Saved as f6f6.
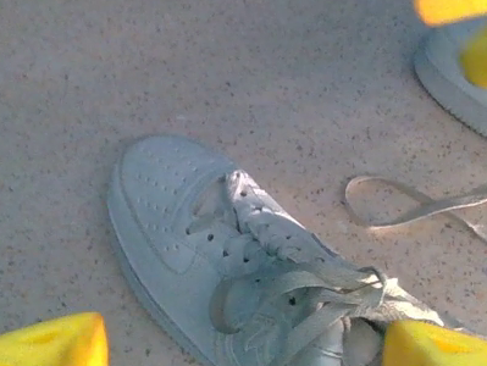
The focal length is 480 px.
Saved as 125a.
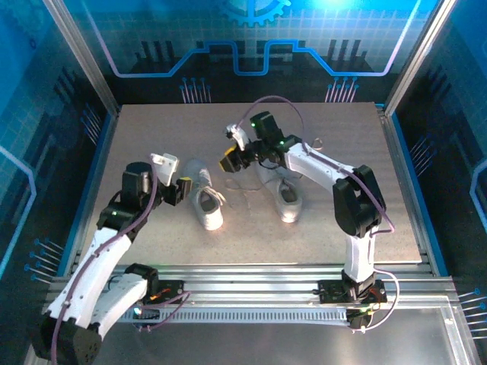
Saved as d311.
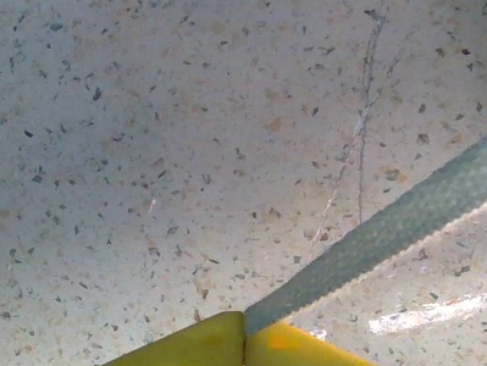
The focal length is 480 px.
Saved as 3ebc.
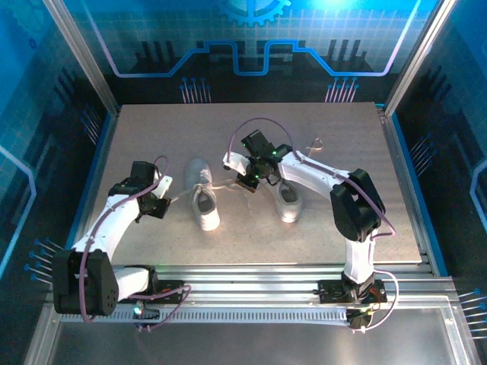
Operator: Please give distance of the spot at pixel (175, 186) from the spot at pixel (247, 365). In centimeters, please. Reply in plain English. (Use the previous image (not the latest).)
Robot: As the crow flies, the spot at pixel (175, 186) to the spot at pixel (247, 365) is 9.3 cm.
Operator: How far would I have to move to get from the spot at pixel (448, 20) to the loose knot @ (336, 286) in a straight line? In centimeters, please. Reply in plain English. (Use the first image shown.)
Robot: The actual distance between the spot at pixel (448, 20) and the loose knot @ (336, 286) is close to 12.5 cm.
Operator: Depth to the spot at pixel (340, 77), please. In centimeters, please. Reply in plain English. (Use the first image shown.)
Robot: From where the picture was taken, the spot at pixel (340, 77) is about 39.6 cm away.
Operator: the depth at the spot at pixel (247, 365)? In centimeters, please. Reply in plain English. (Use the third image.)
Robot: The range from the camera to the spot at pixel (247, 365) is 7.2 cm.
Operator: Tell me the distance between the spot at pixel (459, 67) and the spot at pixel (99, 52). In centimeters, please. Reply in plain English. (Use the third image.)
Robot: The spot at pixel (459, 67) and the spot at pixel (99, 52) are 11.2 cm apart.
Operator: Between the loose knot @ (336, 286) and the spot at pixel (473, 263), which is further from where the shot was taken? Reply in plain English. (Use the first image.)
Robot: Between the spot at pixel (473, 263) and the loose knot @ (336, 286), the more distant from the lens is the spot at pixel (473, 263).
